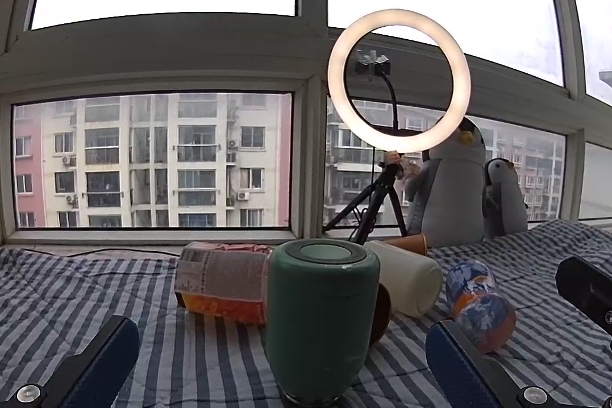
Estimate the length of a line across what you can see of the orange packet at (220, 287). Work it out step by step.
Physical size ≈ 7.7 cm
Edges: (218, 316), (225, 243)
Apparent size = √((225 - 218)² + (316 - 243)²) = 73 px
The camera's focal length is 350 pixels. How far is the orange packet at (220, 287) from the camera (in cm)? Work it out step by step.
Depth = focal length × physical size / apparent size = 350 × 7.7 / 73 = 36.9 cm
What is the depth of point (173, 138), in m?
0.676
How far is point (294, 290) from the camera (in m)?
0.213
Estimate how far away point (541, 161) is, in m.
0.844
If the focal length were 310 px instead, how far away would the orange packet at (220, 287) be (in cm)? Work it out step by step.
Depth = focal length × physical size / apparent size = 310 × 7.7 / 73 = 32.7 cm
